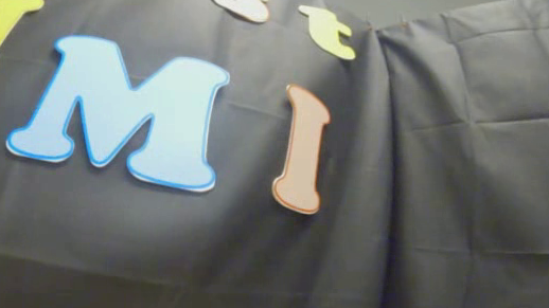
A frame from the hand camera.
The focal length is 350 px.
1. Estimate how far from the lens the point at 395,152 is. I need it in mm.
1096 mm
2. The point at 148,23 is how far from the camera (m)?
0.758 m
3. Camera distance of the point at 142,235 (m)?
0.592 m
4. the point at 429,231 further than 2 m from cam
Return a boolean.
false
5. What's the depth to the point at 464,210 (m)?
0.854 m
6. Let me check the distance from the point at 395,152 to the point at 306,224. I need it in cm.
45.5 cm
